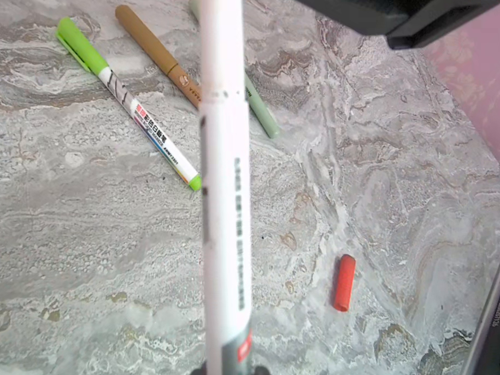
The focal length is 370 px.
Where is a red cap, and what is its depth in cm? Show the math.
Position in the image: (343, 281)
Edge pixels: (338, 311), (347, 254)
Size in pixels = sqrt((347 - 338)^2 + (311 - 254)^2) = 58 px
True size ≈ 4.4 cm
Distance from the camera = focal length * true size / size in pixels = 370 * 4.4 / 58 = 28.1 cm
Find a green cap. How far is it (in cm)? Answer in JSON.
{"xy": [86, 48], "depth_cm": 24.8}
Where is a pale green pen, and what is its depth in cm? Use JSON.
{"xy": [259, 103], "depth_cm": 32.0}
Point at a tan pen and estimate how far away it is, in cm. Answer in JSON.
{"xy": [158, 54], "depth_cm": 28.1}
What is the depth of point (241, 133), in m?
0.071
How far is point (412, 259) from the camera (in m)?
0.365
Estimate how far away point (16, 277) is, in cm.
18.7
